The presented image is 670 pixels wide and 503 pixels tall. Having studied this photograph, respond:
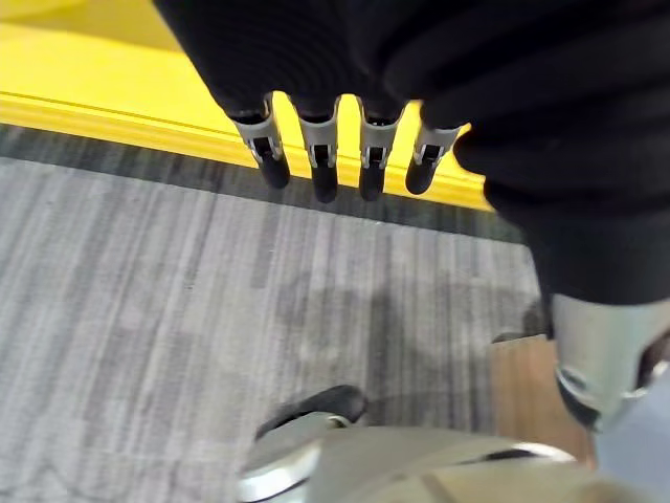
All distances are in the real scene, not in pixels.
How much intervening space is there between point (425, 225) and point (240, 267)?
0.378 metres

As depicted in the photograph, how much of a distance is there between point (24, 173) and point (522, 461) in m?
0.821

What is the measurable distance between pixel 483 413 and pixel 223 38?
644mm

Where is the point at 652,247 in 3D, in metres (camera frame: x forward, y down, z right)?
(0.055, -0.004, 0.053)

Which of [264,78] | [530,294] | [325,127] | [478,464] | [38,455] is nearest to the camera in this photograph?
[264,78]

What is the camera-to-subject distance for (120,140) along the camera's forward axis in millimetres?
423

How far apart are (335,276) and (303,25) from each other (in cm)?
55.9

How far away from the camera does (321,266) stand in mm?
618

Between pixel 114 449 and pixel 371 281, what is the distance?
483 millimetres

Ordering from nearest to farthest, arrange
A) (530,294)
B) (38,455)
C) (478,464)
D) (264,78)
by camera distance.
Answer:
(264,78) → (478,464) → (38,455) → (530,294)

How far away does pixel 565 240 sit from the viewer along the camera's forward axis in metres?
0.063

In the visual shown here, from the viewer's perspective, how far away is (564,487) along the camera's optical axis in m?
0.157

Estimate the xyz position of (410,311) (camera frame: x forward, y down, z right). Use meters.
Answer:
(0.618, 0.080, 0.131)

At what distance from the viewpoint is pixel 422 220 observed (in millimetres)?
682

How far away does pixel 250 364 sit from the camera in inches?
21.51

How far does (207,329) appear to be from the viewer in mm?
552

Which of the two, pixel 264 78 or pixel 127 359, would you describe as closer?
pixel 264 78

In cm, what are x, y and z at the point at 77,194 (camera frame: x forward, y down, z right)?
(58.6, -13.4, -46.9)

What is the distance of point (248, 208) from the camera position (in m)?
0.630

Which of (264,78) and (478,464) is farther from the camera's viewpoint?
(478,464)

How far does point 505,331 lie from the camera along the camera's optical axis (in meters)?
0.631

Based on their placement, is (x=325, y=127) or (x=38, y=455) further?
(x=38, y=455)

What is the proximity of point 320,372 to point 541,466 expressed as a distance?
42.1cm
